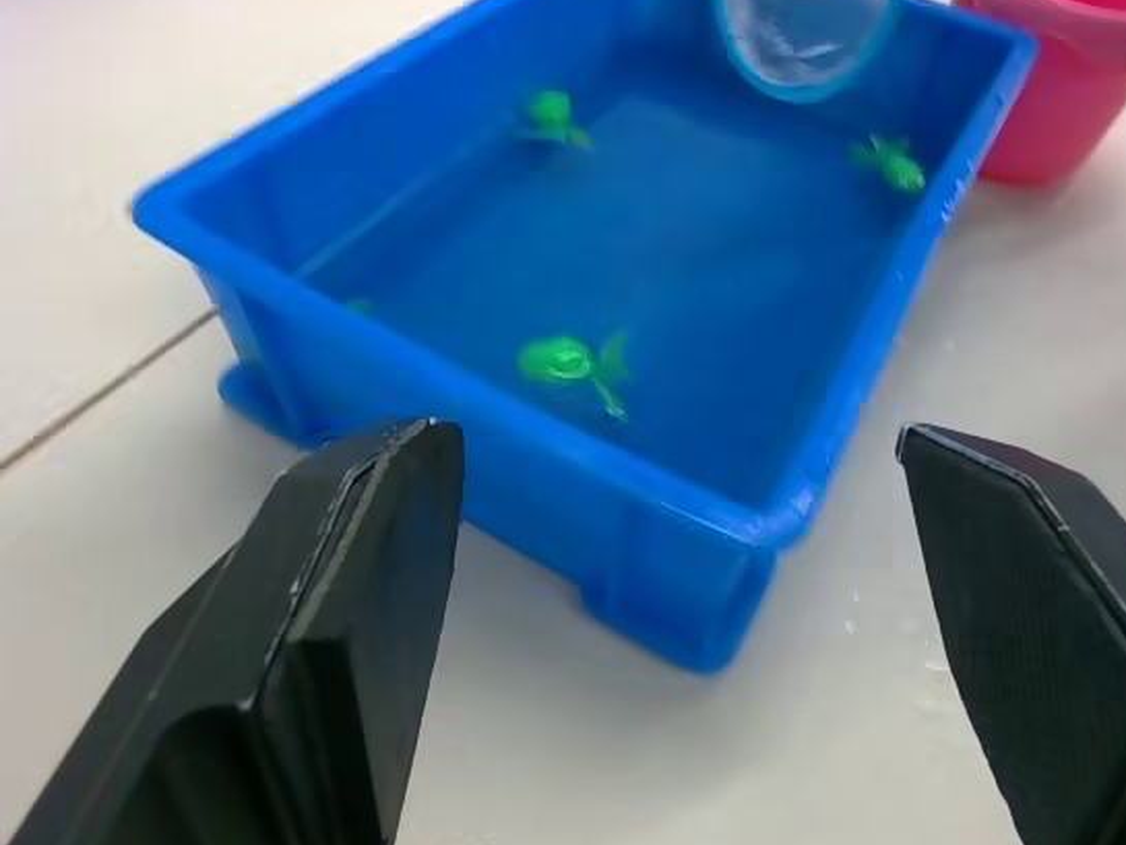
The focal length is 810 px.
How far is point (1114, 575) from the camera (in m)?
0.062
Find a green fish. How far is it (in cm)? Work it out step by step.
Pixel: (558, 360)
Opposite edges: (529, 379), (624, 379)
Span in the image = 624 - 529 = 95 px
Real span: about 2.8 cm
Distance from the camera = focal length * real span / span in the image = 810 * 2.8 / 95 = 23.9 cm
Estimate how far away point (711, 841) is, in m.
0.174
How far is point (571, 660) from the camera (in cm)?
19.6
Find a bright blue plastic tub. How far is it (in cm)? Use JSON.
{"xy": [699, 505], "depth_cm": 15.4}
